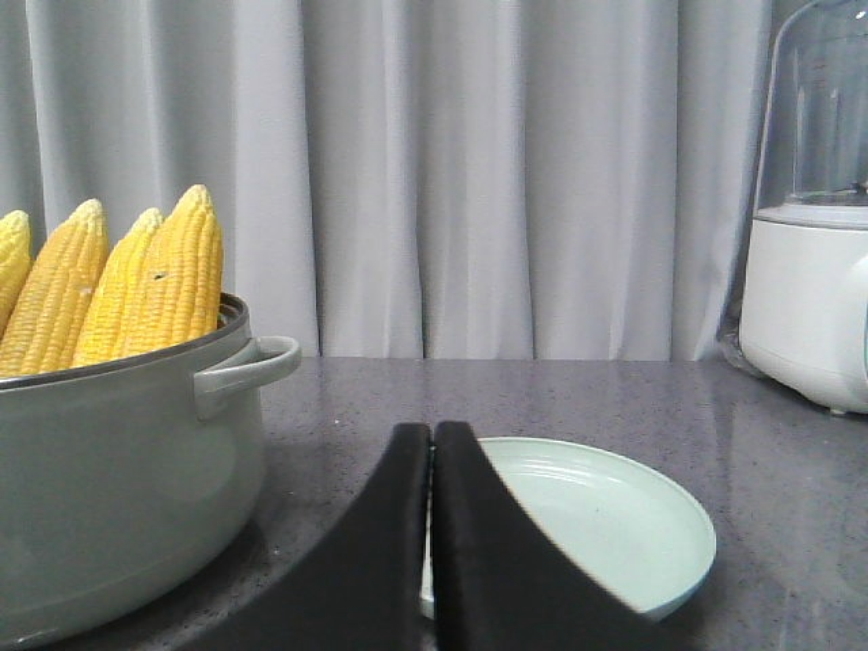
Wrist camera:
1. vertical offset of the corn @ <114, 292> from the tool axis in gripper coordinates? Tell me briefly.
The gripper should go 7.2 cm down.
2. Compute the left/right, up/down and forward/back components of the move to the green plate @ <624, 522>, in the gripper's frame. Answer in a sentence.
It's 11.1 cm right, 18.7 cm down and 21.7 cm forward in the gripper's frame.
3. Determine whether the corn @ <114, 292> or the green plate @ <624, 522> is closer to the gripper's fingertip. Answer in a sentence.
Between the green plate @ <624, 522> and the corn @ <114, 292>, the end-of-arm tool is nearest to the green plate.
